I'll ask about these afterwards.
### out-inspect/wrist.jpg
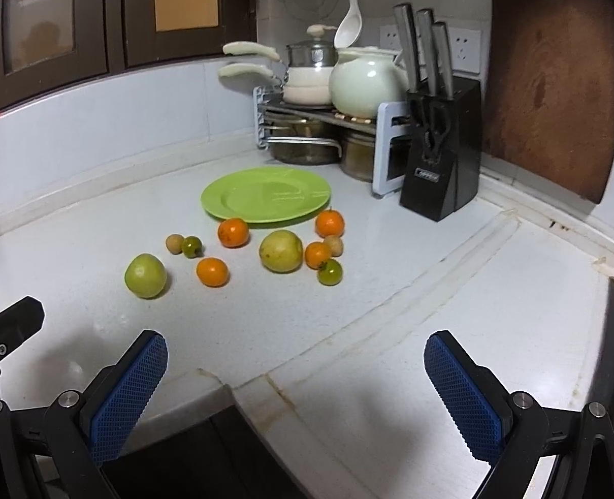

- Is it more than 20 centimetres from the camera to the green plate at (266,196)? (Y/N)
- Y
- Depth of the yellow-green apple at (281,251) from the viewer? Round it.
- 35 centimetres
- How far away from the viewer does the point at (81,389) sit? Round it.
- 22 centimetres
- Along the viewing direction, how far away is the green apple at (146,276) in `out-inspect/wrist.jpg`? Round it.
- 31 centimetres
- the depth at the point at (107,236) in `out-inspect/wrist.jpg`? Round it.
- 44 centimetres
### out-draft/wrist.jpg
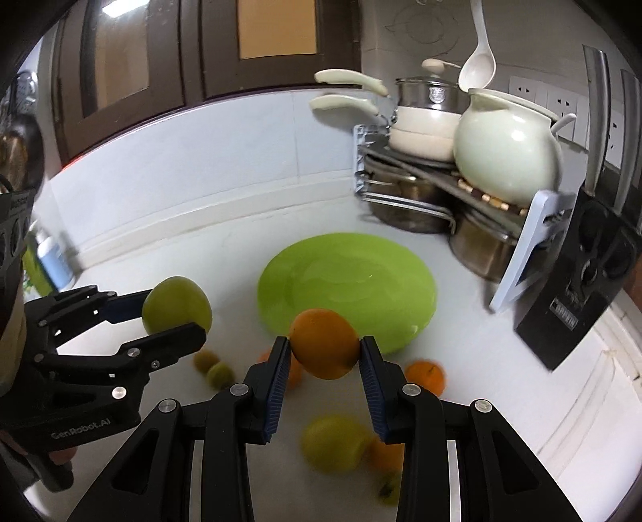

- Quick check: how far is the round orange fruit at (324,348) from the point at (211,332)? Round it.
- 21 centimetres
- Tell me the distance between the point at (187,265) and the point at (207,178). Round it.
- 19 centimetres
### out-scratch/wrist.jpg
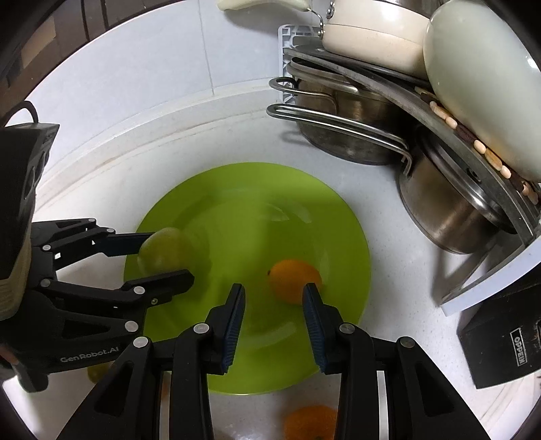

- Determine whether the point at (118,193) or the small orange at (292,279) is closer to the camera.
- The small orange at (292,279)
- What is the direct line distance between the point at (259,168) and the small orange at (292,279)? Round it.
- 13 centimetres
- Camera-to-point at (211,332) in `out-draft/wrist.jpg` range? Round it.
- 27 centimetres
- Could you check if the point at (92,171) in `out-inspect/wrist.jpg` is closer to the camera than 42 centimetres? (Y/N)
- N
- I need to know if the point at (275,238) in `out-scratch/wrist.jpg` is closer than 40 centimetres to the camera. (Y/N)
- Y
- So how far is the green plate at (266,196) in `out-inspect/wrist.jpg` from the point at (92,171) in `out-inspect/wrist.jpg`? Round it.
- 41 centimetres
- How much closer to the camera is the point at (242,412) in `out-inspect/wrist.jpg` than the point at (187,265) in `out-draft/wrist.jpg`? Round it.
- 15 centimetres
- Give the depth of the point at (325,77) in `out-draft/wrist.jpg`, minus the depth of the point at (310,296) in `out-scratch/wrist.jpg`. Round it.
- 22 centimetres
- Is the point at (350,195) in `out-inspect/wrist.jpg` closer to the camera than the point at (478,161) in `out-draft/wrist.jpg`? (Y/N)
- N
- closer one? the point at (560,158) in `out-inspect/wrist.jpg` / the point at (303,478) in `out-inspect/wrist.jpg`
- The point at (303,478) in `out-inspect/wrist.jpg`
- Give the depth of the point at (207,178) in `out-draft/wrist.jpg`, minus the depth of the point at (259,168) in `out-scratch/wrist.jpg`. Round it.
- 21 centimetres
